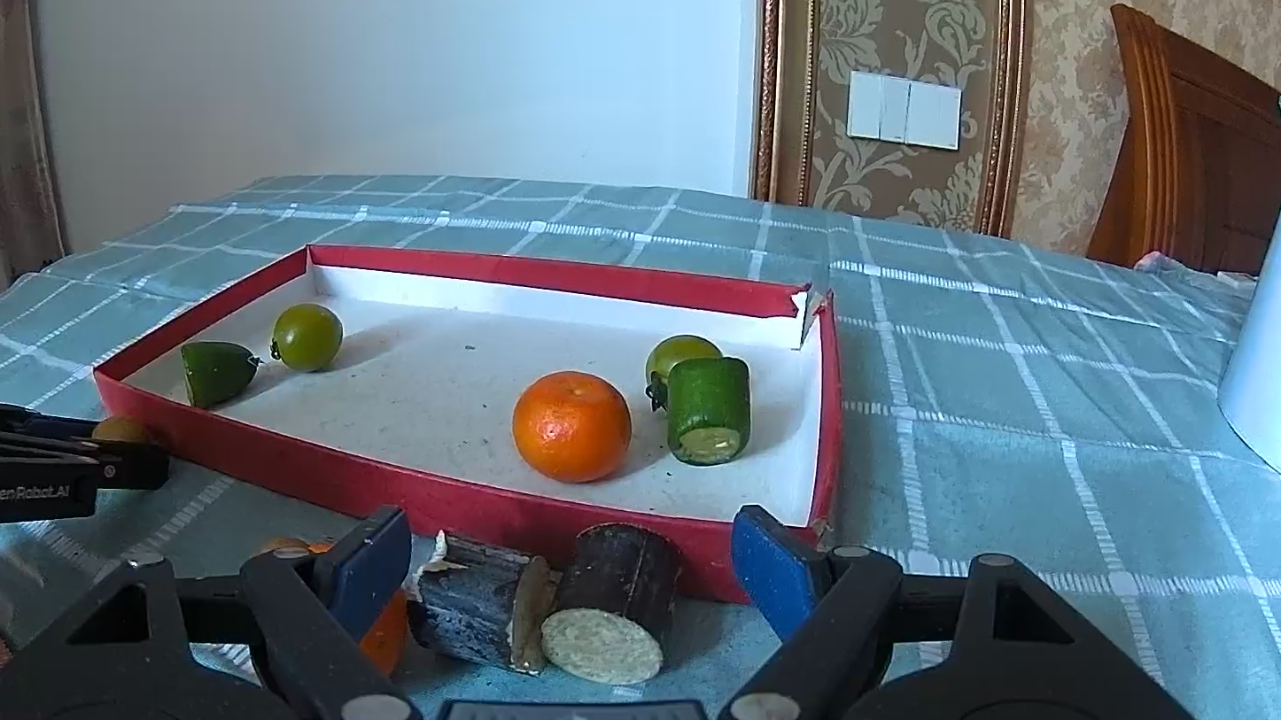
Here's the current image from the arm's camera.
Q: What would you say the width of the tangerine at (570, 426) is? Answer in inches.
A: My estimate is 1.7 inches.
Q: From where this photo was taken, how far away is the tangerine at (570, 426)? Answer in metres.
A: It's about 0.232 metres away.
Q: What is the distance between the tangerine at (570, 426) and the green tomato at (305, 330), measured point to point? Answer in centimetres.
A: About 15.1 centimetres apart.
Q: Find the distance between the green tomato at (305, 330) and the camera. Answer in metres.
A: Somewhere near 0.302 metres.
